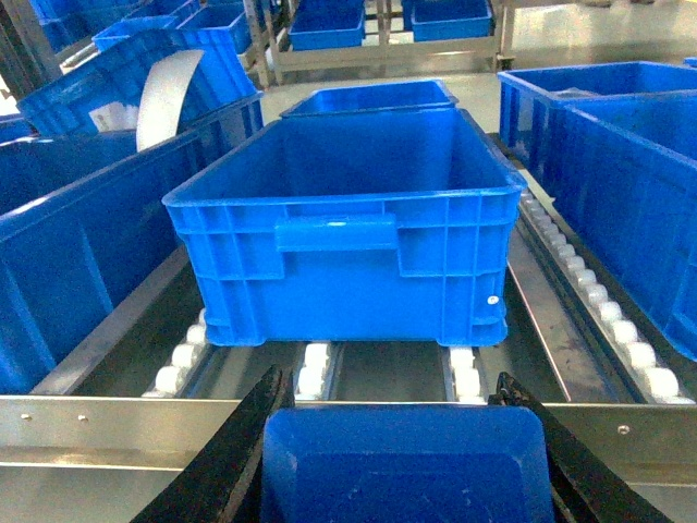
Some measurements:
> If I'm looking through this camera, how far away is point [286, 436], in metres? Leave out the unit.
0.068
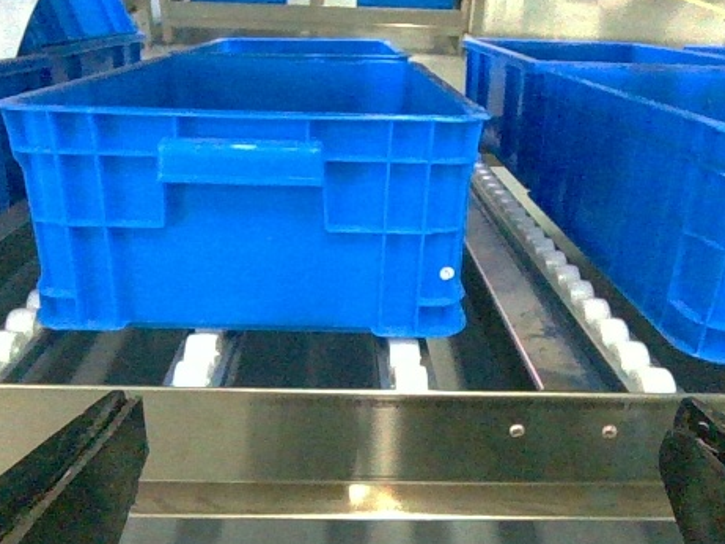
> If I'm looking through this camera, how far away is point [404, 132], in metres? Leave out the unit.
0.399
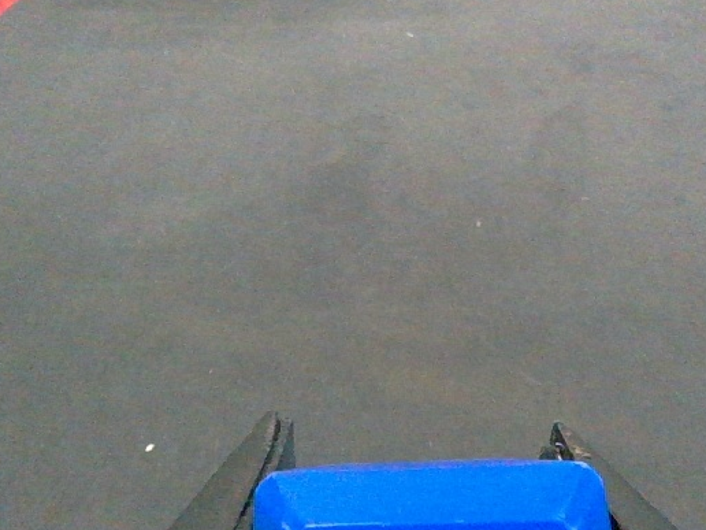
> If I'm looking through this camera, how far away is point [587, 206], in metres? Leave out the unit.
0.478
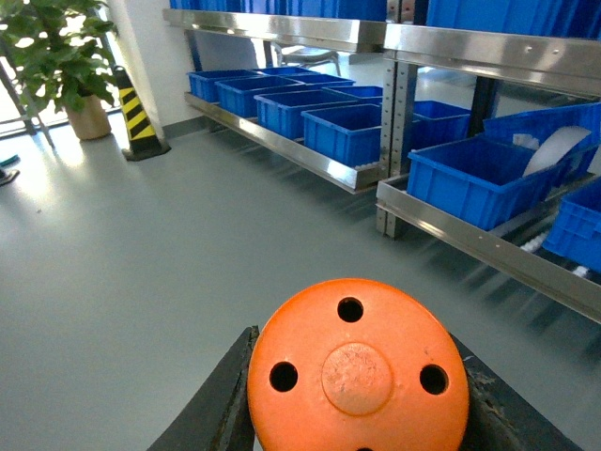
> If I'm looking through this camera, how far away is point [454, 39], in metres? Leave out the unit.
1.008
